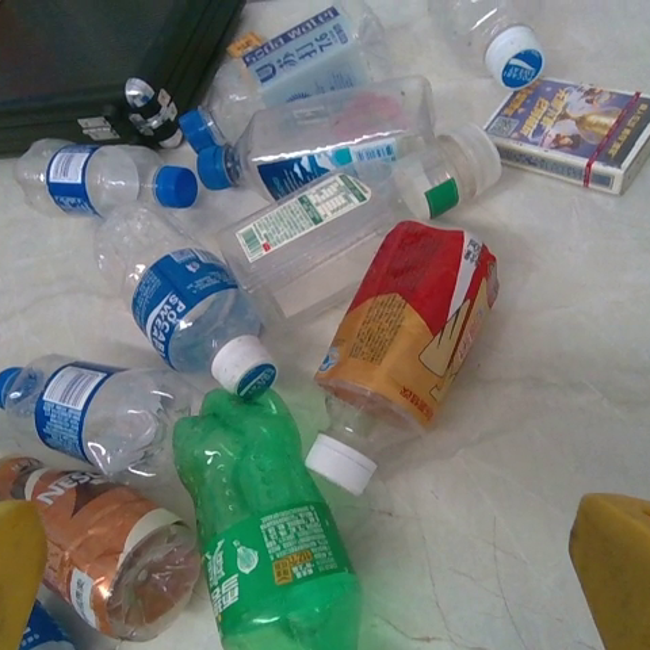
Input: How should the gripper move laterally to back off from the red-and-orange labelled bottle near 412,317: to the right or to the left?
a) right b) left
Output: b
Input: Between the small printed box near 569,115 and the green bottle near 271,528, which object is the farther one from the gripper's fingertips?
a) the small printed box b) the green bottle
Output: a
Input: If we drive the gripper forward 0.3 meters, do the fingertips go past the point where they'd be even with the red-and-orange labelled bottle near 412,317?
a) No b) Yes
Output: b
